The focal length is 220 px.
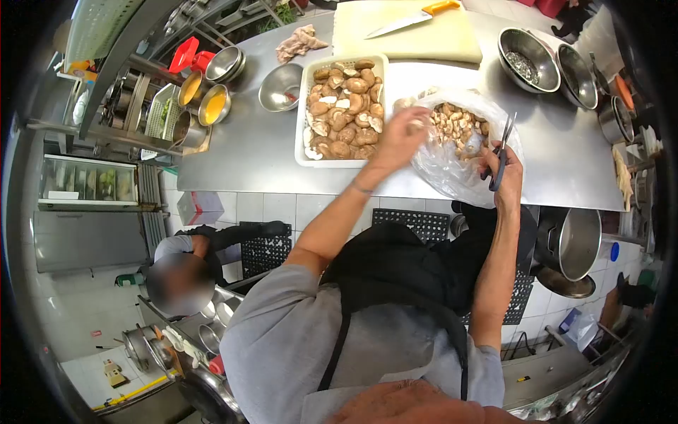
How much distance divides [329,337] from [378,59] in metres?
0.600

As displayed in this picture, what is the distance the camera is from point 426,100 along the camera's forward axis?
16.20 inches

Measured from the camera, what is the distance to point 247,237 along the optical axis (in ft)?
5.218

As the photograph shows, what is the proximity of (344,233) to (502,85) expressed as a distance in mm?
631

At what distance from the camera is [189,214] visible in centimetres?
140.9

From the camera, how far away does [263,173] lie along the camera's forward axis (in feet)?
2.246

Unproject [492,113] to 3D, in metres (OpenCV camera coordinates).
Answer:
(0.347, -0.202, 0.359)

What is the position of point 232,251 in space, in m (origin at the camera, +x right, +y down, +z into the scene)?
(-0.807, 0.368, 1.535)

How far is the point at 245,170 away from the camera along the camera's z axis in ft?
2.312

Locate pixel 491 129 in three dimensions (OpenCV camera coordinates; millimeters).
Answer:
(365, -175, 394)

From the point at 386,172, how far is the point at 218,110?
0.749 meters

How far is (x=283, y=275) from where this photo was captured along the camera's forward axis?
30.7 cm

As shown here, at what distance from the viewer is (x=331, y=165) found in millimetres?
500

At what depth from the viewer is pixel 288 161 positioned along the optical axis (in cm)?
66.5

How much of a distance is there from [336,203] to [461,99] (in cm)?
37.6

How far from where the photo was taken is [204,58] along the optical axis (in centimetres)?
65.3
